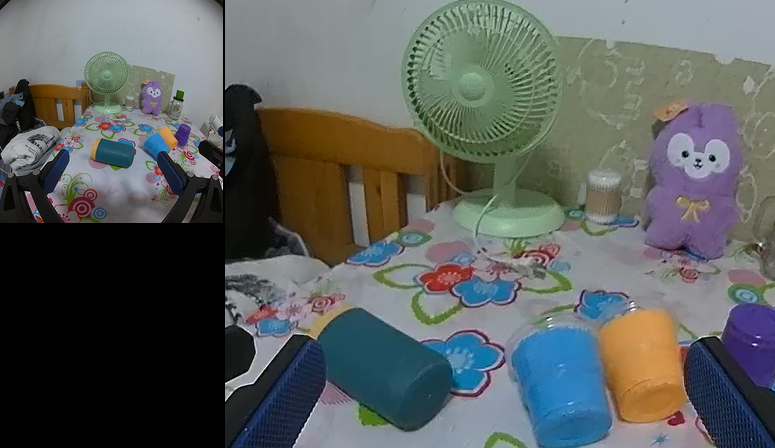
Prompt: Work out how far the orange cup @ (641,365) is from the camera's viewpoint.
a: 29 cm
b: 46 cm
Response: a: 29 cm

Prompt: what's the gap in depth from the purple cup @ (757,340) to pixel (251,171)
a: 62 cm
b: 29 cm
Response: a: 62 cm

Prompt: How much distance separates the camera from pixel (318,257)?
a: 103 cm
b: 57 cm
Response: a: 103 cm

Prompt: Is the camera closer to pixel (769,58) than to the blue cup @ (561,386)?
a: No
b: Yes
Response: a: No

